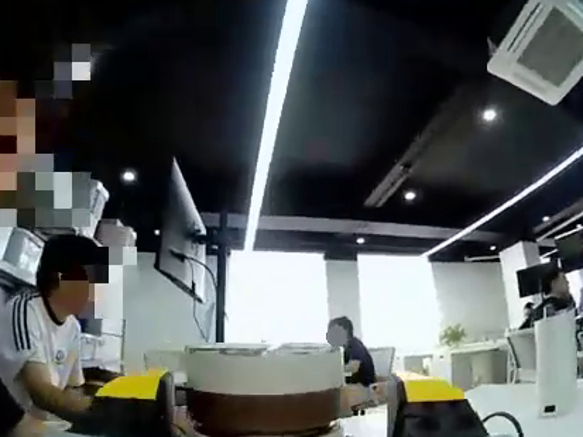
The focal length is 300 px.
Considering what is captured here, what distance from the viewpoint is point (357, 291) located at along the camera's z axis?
479.5cm

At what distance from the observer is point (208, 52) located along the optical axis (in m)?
1.986

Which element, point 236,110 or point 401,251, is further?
point 401,251

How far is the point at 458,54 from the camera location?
6.258 ft

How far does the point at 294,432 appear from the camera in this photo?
0.078m

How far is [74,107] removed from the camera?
2196 mm

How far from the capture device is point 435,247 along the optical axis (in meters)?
5.206

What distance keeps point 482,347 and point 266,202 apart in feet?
11.522

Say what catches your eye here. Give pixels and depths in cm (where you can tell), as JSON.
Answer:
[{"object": "white lid", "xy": [264, 368], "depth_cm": 8.3}, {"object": "brown band", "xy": [264, 413]}]

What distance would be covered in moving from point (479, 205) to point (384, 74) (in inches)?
116.62

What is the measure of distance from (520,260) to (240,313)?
5410 mm

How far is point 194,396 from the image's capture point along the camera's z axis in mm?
87

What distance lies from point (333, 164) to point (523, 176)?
9.064ft

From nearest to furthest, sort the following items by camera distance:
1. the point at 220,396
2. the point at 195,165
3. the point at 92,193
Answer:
the point at 220,396, the point at 92,193, the point at 195,165

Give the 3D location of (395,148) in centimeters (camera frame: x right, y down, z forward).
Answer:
(114.0, -77.5, 307.1)

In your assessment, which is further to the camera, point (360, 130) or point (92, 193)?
point (360, 130)

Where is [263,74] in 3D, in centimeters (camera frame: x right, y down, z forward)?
(-21.4, -117.7, 221.3)

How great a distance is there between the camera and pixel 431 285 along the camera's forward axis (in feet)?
16.477
